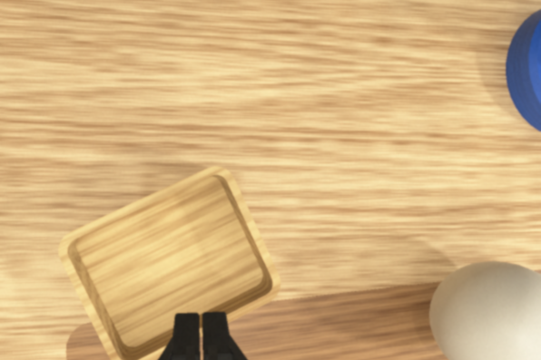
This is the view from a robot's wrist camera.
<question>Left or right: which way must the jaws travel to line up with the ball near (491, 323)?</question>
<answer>right</answer>
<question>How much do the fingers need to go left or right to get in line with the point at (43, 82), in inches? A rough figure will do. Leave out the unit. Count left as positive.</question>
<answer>+3</answer>
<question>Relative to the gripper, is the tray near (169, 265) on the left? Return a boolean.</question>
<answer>true</answer>
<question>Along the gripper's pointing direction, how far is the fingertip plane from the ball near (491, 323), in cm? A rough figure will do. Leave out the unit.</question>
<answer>6</answer>
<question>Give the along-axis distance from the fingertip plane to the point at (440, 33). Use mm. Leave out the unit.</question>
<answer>147</answer>
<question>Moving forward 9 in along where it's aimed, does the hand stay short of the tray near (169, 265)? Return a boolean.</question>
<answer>false</answer>
